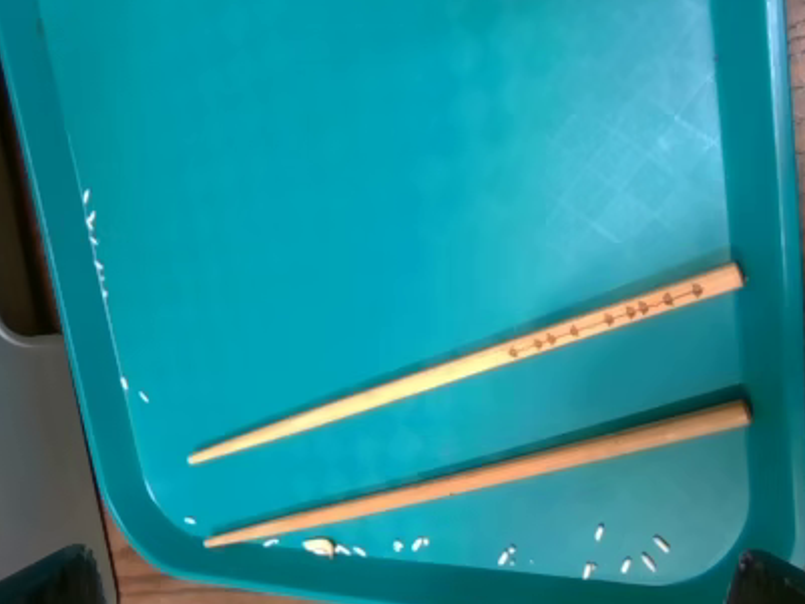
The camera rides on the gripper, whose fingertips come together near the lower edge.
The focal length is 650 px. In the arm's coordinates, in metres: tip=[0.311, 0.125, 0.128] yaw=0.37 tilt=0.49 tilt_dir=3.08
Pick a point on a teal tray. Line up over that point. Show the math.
Teal tray: at (388, 169)
Where the gripper would land: (591, 369)
Gap right in the picture: about -0.075 m
Gap up in the picture: about 0.063 m
Picture right, in the arm's axes = (cos(yaw), sin(yaw)) = (cos(0.37), sin(0.37)) = (0.932, 0.362)
Picture up, in the arm's axes = (-sin(yaw), cos(yaw)) = (-0.362, 0.932)
Move = gap right * picture right + gap up * picture up = -0.075 * (0.932, 0.362) + 0.063 * (-0.362, 0.932) = (-0.093, 0.032) m
New position = tip + move = (0.311, 0.125) + (-0.093, 0.032) = (0.218, 0.157) m
Distance to move = sqrt((-0.093)^2 + 0.032^2) = 0.098 m
Lined up before the move (within 0.02 m)? 0.098 >= 0.02, so no
